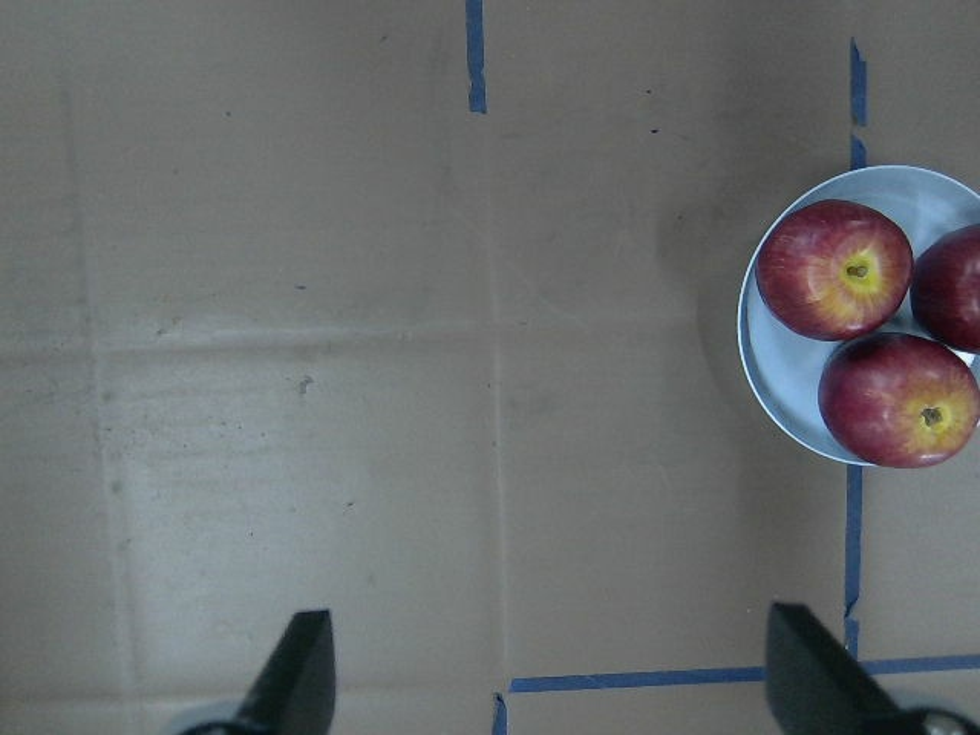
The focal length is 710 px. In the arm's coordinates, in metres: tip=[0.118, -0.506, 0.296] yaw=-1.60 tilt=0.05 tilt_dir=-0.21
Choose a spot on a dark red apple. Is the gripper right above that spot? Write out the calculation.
Dark red apple: at (947, 268)
Going straight down, the gripper lands at: (510, 440)
Offset right in the picture ~ 0.246 m
Offset up in the picture ~ 0.100 m
Picture right, in the arm's axes = (cos(yaw), sin(yaw)) = (cos(-1.60), sin(-1.60)) = (-0.029, -1.000)
Picture up, in the arm's axes = (-sin(yaw), cos(yaw)) = (1.000, -0.029)
Move = offset right * picture right + offset up * picture up = 0.246 * (-0.029, -1.000) + 0.100 * (1.000, -0.029) = (0.093, -0.249) m
New position = tip + move = (0.118, -0.506) + (0.093, -0.249) = (0.211, -0.755) m
Distance to move = sqrt(0.093**2 + (-0.249)**2) = 0.266 m
Lined up (within 0.02 m)? 0.266 >= 0.02, so no
